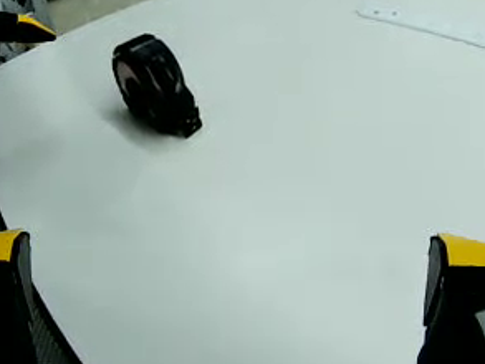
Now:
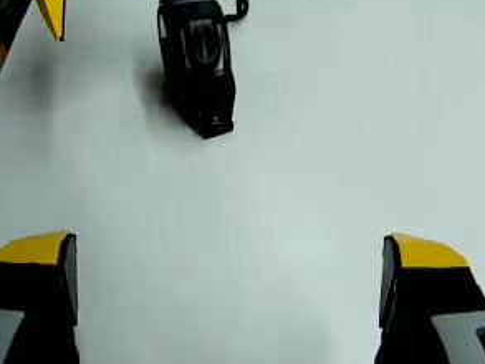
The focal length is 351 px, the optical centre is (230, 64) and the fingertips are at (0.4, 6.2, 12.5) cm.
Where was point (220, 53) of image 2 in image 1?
[177, 75]
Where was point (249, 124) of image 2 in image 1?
[211, 120]
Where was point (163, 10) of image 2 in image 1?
[122, 59]
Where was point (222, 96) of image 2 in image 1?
[186, 104]
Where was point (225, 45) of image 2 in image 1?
[177, 68]
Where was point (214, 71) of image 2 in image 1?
[175, 90]
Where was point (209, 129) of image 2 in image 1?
[188, 130]
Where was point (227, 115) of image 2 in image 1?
[195, 116]
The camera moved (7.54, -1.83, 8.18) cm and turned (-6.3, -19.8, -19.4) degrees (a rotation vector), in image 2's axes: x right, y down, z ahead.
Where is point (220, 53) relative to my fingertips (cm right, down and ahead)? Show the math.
Same point in image 1: (177, 75)
Lens distortion: small
Corrected for the turn = (177, 75) rotated by (6.3, 19.8, 19.4) degrees = (303, 39)
Shift in x = 303 - 220 = 83 px
Pixels from centre = 303 - 230 = 73 px
Depth = (focal length · move right - pixels from centre · move ahead) / shift = (351 · 7.54 - 73 · 8.18) / 83 = (2646.54 - 597.14) / 83 = 2049.4 / 83 = 24.7 cm
Right of the camera = (x - centre x) · depth / focal length = (220 - 230) · 24.7 / 351 = -0.7 cm
Down from the camera = (y - centre y) · depth / focal length = (53 - 64) · 24.7 / 351 = -0.8 cm
From the fingertips = (right, down, depth) - fingertips = (-0.7, -0.8, 24.7) - (0.4, 6.2, 12.5) = (-1.1, -7.0, 12.2) cm
Between the fingers? no
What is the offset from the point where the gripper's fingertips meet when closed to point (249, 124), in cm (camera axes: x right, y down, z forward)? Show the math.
Same point in image 1: (211, 120)
Lens distortion: small
Corrected for the turn = (211, 120) rotated by (6.3, 19.8, 19.4) degrees = (321, 94)
Shift in x = 321 - 249 = 72 px
Pixels from centre = 321 - 230 = 91 px
Depth = (focal length · move right - pixels from centre · move ahead) / shift = (351 · 7.54 - 91 · 8.18) / 72 = (2646.54 - 744.38) / 72 = 1902.16 / 72 = 26.4 cm
Right of the camera = (x - centre x) · depth / focal length = (249 - 230) · 26.4 / 351 = 1.4 cm
Down from the camera = (y - centre y) · depth / focal length = (124 - 64) · 26.4 / 351 = 4.5 cm
From the fingertips = (right, down, depth) - fingertips = (1.4, 4.5, 26.4) - (0.4, 6.2, 12.5) = (1.0, -1.7, 13.9) cm
Between the fingers? no
